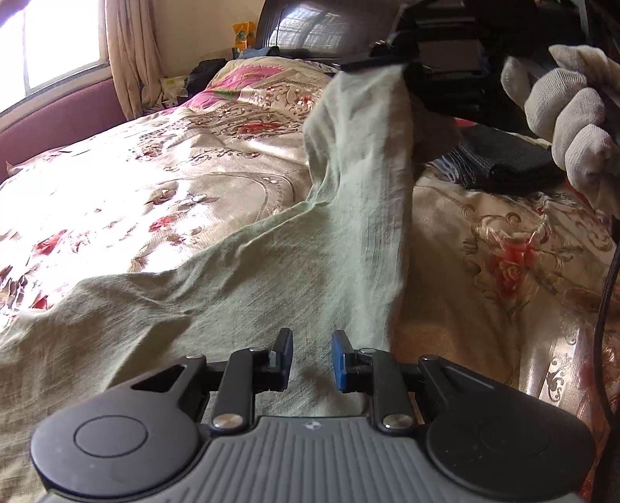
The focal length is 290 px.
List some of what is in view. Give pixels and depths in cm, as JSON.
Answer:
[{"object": "folded dark garment", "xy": [511, 163], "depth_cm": 33.3}, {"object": "floral bedspread", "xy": [162, 193], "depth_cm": 35.4}, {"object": "dark headboard", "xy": [310, 35], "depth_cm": 95.3}]

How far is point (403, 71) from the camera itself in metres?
0.154

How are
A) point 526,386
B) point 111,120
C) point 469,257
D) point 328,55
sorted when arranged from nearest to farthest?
point 526,386, point 469,257, point 328,55, point 111,120

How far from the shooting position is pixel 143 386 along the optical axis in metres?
0.070

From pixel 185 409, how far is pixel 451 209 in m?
0.315

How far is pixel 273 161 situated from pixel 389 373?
402mm

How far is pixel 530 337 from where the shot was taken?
14.3cm

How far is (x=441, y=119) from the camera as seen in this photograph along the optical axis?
0.186 m

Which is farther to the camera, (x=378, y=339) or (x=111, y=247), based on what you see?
(x=111, y=247)

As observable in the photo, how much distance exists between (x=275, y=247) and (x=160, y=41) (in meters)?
2.340

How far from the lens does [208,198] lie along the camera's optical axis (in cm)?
33.2

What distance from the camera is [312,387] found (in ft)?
0.497

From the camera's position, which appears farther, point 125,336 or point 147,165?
point 147,165

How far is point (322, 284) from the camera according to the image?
0.646ft

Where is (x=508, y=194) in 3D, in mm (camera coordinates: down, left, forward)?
(-102, -274, 326)

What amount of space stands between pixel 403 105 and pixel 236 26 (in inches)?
70.09

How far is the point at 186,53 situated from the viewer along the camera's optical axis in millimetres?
1573

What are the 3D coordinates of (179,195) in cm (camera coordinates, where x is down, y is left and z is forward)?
(-9.6, 17.5, 34.7)
